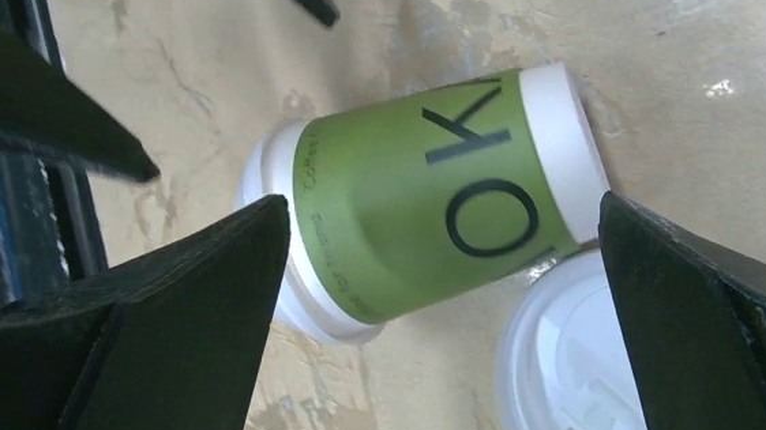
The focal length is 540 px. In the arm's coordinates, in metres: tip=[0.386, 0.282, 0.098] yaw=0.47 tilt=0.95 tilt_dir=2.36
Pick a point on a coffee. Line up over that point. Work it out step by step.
Coffee: at (421, 195)
Going straight down, the gripper lands at: (462, 200)
Offset right in the picture: about -0.013 m
Offset up in the picture: about 0.002 m
Picture right, in the arm's axes = (cos(yaw), sin(yaw)) = (cos(0.47), sin(0.47)) = (0.892, 0.453)
Picture up, in the arm's axes = (-sin(yaw), cos(yaw)) = (-0.453, 0.892)
Move = offset right * picture right + offset up * picture up = -0.013 * (0.892, 0.453) + 0.002 * (-0.453, 0.892) = (-0.013, -0.004) m
Target = tip + move = (0.386, 0.282) + (-0.013, -0.004) = (0.373, 0.278) m
Distance to move = sqrt((-0.013)^2 + (-0.004)^2) = 0.014 m
Already lined up (within 0.02 m)? 0.014 < 0.02, so yes
